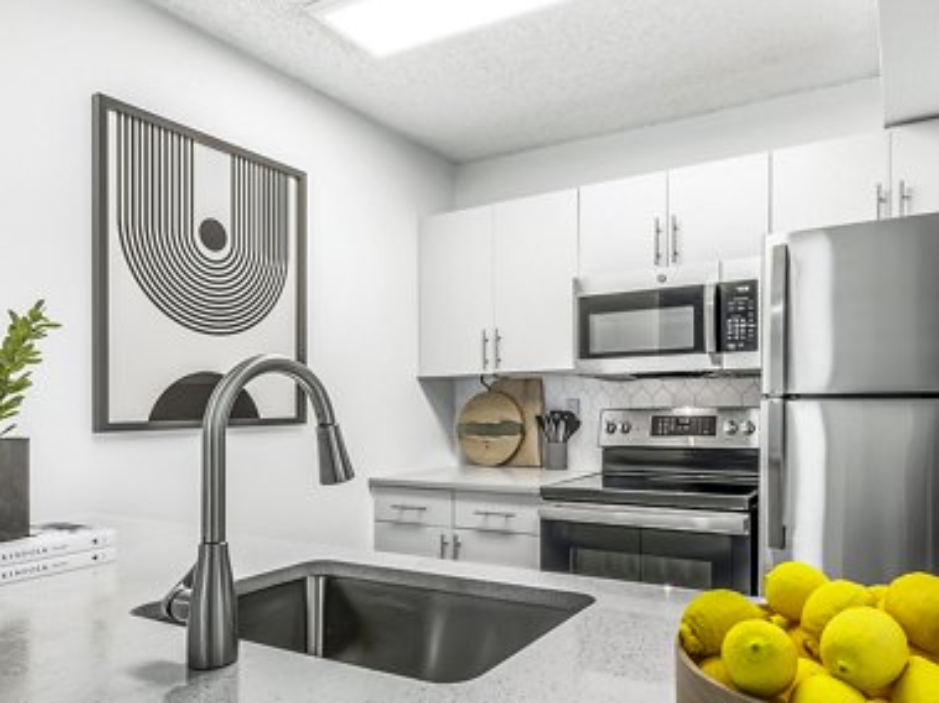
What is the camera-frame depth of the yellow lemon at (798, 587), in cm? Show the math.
Edge pixels: (807, 563), (772, 613)
Actual span across the line of sight ~ 5.5 cm
Span in the image = sqrt((807 - 772)**2 + (613 - 563)**2) = 61 px
Focal length ~ 710 px
Distance = focal length * actual span / span in the image = 710 * 5.5 / 61 = 64.0 cm
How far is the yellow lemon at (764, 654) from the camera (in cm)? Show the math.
Edge pixels: (759, 619), (759, 698)
Actual span across the line of sight ~ 5.7 cm
Span in the image = 698 - 619 = 79 px
Distance = focal length * actual span / span in the image = 710 * 5.7 / 79 = 51.2 cm
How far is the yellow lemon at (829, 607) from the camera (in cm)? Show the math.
Edge pixels: (804, 647), (866, 586)
Actual span across the line of sight ~ 7.1 cm
Span in the image = sqrt((866 - 804)**2 + (647 - 586)**2) = 87 px
Distance = focal length * actual span / span in the image = 710 * 7.1 / 87 = 57.9 cm
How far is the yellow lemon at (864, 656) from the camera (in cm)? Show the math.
Edge pixels: (827, 622), (902, 672)
Actual span across the line of sight ~ 6.3 cm
Span in the image = sqrt((902 - 827)**2 + (672 - 622)**2) = 90 px
Distance = focal length * actual span / span in the image = 710 * 6.3 / 90 = 49.7 cm
